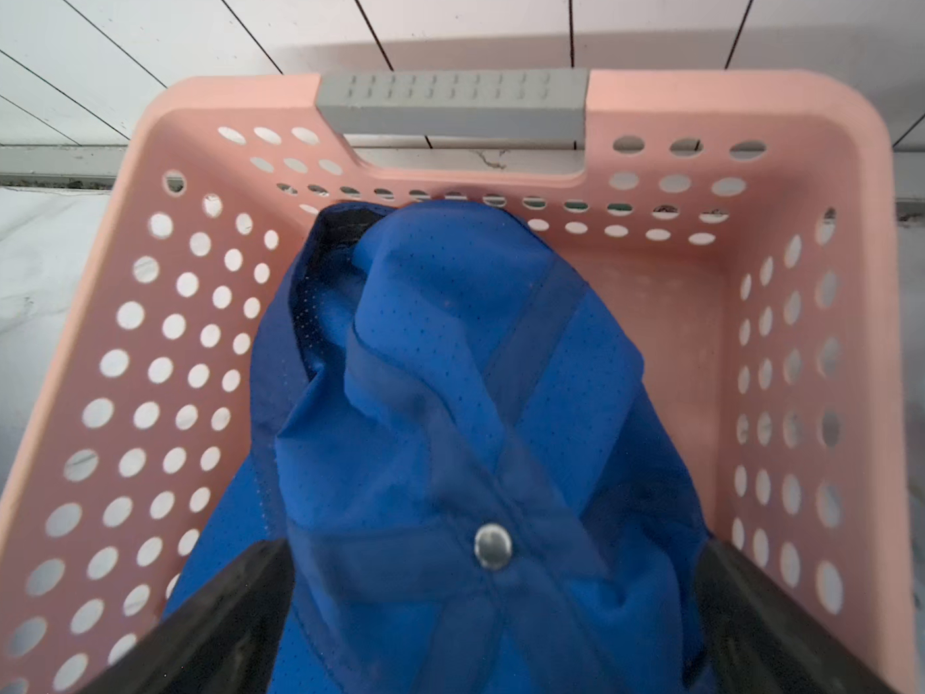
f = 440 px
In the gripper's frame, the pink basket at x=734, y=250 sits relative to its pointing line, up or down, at 3 cm up.
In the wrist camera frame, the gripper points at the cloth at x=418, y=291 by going up.
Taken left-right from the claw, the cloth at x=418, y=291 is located 2 cm left.
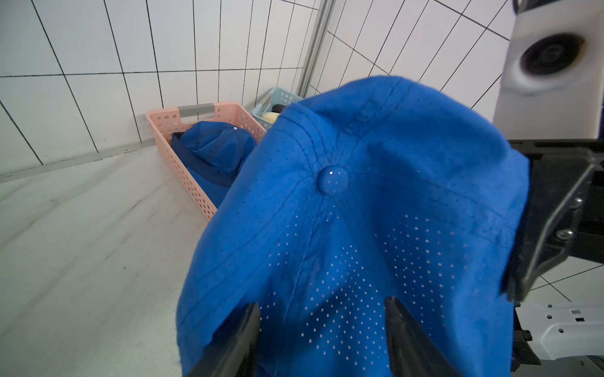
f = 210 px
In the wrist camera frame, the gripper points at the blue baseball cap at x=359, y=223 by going up.
